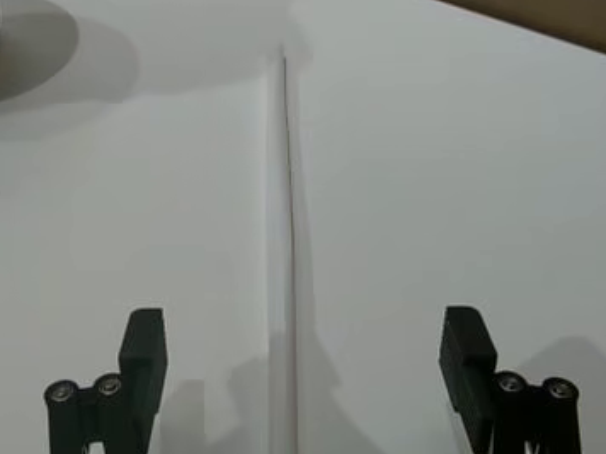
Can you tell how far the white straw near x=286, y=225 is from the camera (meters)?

0.241 meters

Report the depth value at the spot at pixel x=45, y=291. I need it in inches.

8.4 inches

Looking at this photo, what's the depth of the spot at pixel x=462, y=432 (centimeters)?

19.7 centimeters

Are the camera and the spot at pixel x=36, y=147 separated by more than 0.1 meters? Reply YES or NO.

YES

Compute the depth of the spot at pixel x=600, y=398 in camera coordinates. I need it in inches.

8.2 inches

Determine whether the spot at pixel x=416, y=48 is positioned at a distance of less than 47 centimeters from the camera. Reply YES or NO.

YES

